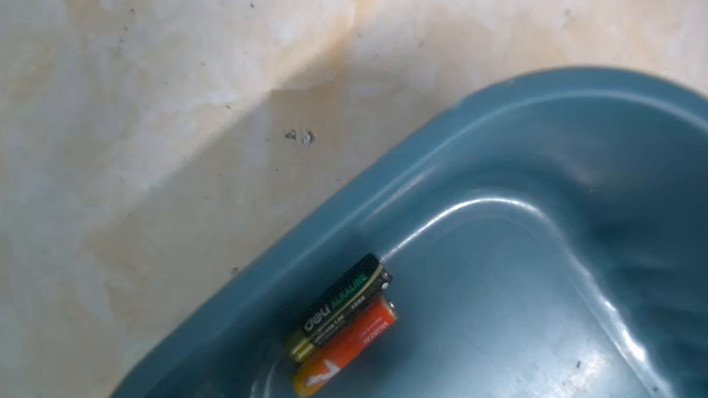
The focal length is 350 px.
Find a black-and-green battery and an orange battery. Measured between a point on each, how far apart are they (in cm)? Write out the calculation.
Black-and-green battery: pixel (338, 309), depth ≈ 11.9 cm
Orange battery: pixel (344, 348), depth ≈ 11.9 cm
Offset in the image plane ≈ 1.3 cm
Depth offset = 11.9 − 11.9 = 0.0 cm
Distance = √(offset in the image plane² + depth offset²) = √(1.3² + 0.0²) = 1.3 cm
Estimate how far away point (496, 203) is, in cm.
12.8
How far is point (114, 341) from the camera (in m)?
0.132
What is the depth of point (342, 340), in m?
0.119
